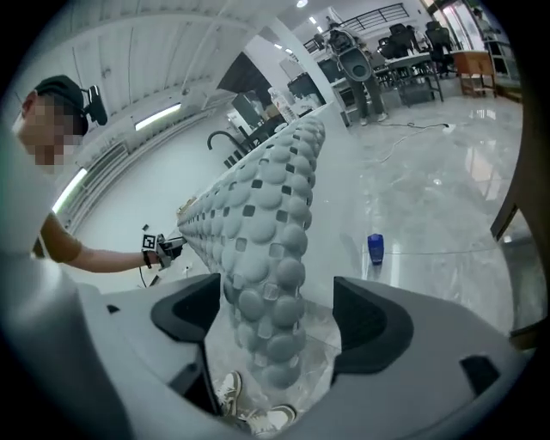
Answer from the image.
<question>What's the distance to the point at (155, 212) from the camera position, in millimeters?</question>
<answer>2721 mm, roughly.</answer>
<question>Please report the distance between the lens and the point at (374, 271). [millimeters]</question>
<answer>It's 417 mm away.</answer>
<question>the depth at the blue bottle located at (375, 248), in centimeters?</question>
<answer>35.8 cm or so.</answer>
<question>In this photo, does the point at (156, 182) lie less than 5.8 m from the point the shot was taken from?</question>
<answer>yes</answer>
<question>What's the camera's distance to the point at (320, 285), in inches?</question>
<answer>It's 15.6 in away.</answer>
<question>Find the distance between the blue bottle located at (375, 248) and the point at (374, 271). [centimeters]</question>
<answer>Close to 13.9 cm.</answer>
